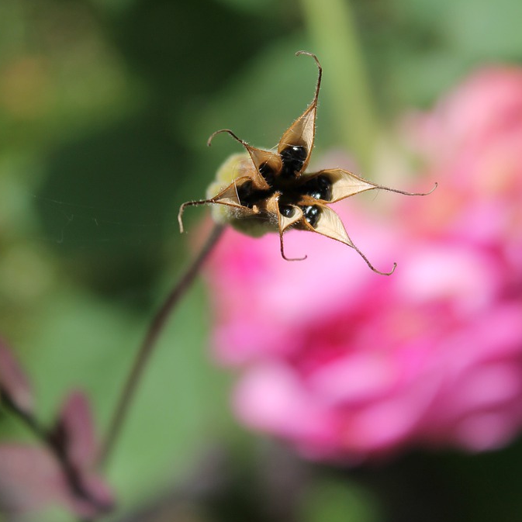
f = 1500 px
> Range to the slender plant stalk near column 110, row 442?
15.9 centimeters.
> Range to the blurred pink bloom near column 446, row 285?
19.5 centimeters.
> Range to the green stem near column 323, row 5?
26.0 centimeters.
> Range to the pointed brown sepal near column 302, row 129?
12.9 centimeters.
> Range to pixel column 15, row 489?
16.9 centimeters.
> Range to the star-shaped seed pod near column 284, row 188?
13.0 centimeters.
